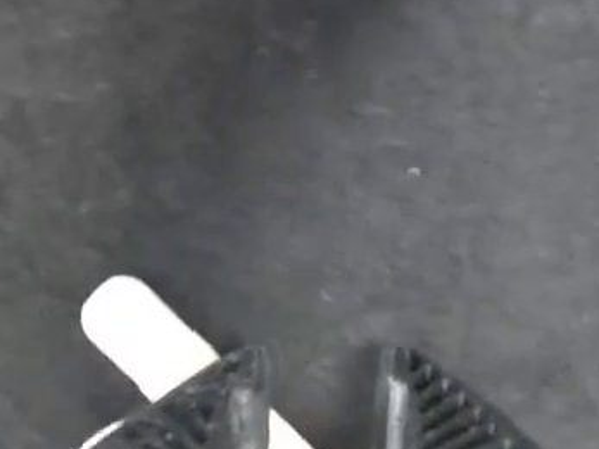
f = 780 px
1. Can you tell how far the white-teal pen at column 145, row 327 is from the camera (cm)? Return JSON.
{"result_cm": 13.4}
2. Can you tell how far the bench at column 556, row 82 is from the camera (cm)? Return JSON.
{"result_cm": 11.5}
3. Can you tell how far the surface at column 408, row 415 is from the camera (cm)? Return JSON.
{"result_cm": 11.1}
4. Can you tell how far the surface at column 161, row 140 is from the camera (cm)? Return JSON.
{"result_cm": 12.1}
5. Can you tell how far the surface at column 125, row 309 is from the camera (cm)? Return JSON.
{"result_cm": 13.4}
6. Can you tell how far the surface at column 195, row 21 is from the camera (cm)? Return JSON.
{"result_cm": 11.3}
